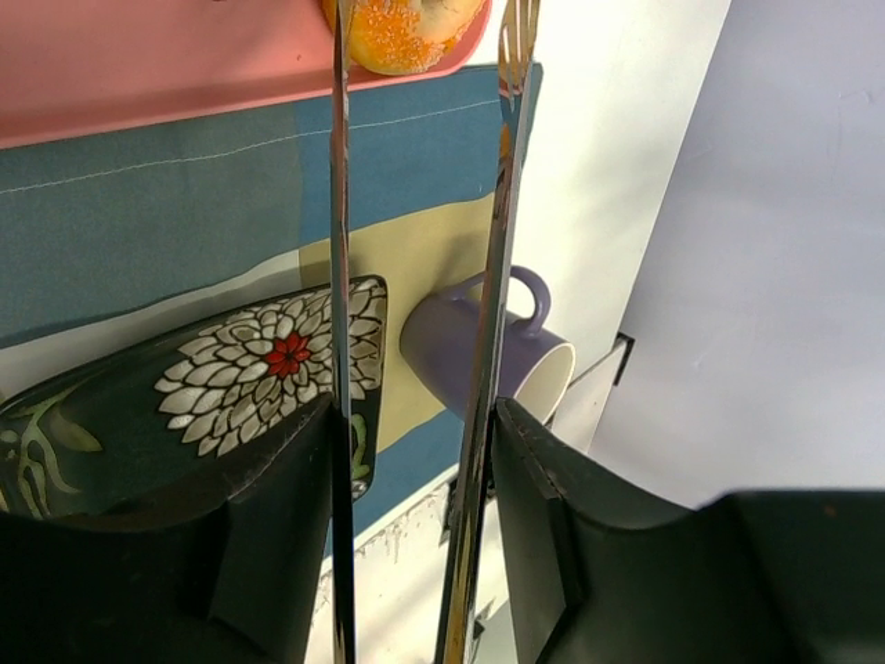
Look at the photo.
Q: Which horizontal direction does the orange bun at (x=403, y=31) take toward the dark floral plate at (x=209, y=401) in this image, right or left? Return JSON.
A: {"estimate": "left"}
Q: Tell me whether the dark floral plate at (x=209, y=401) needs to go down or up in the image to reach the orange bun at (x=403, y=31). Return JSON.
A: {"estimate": "up"}
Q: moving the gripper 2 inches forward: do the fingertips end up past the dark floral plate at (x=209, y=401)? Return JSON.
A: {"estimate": false}
